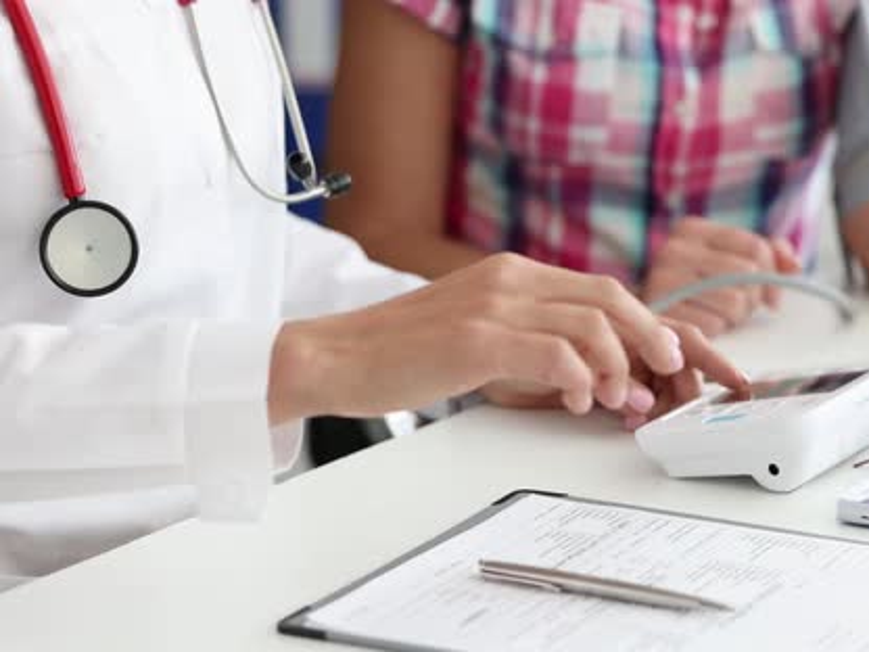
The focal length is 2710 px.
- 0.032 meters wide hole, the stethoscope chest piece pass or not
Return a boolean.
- false
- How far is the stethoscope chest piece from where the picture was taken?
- About 1.3 meters from the camera.
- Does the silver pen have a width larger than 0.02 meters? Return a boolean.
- false
